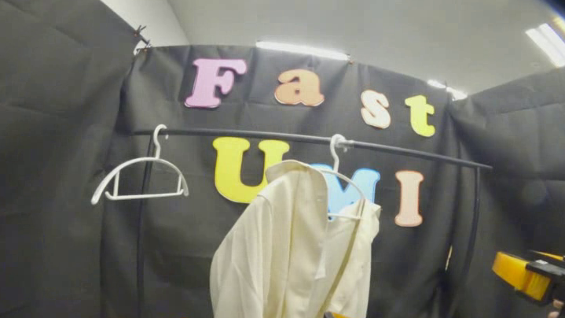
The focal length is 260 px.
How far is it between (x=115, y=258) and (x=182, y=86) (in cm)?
106.4

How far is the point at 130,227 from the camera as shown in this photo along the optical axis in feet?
3.20

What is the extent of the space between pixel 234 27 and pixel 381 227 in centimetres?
297.3

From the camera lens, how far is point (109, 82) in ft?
3.39

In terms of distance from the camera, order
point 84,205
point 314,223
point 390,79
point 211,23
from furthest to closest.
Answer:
point 211,23, point 390,79, point 84,205, point 314,223

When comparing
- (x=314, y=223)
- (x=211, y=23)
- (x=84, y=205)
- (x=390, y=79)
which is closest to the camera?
(x=314, y=223)

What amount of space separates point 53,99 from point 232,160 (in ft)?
2.92

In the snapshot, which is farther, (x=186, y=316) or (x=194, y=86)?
(x=194, y=86)

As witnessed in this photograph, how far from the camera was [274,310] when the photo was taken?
0.39 meters

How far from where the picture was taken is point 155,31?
211.6 centimetres

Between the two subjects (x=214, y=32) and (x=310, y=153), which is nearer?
(x=310, y=153)

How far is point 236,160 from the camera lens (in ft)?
3.84

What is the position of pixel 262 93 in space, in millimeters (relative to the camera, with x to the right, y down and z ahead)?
(-96, -398, 1291)

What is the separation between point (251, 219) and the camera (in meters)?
0.40

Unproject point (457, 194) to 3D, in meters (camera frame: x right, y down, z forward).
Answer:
(0.967, 0.172, 1.121)

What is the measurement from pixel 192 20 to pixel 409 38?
2577 mm

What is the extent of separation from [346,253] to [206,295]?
2.561 ft

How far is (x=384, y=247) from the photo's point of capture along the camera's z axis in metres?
1.13

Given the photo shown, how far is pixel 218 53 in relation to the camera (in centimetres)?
130.6

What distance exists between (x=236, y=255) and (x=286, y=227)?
0.354 ft

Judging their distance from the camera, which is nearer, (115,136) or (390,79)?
(115,136)

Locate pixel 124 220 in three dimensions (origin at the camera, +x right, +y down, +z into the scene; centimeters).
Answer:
(-74.2, 30.4, 97.9)

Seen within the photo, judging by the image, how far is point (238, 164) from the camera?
3.823ft
